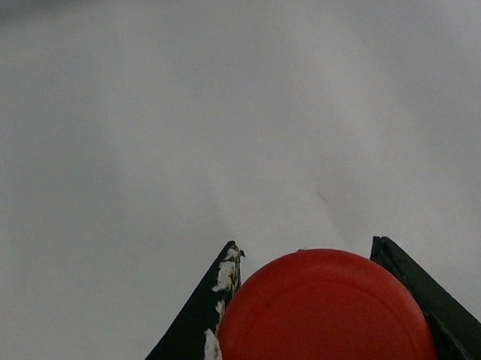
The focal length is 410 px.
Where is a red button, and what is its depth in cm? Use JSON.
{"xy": [322, 322], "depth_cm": 6.6}
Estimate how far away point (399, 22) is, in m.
0.269
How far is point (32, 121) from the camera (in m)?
0.251
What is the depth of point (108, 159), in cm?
23.4
